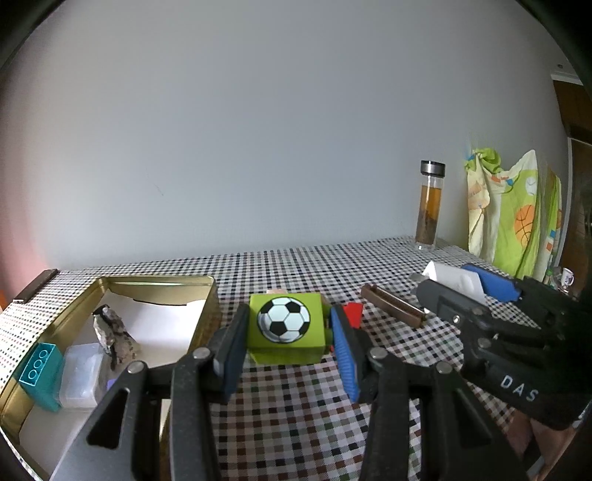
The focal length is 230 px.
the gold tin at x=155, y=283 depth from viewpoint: 26.3 cm
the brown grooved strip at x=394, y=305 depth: 26.1 cm
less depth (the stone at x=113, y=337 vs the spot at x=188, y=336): The stone at x=113, y=337
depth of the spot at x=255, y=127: 39.5 cm
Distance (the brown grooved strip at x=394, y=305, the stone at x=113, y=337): 31.5 cm
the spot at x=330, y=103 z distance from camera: 40.1 cm
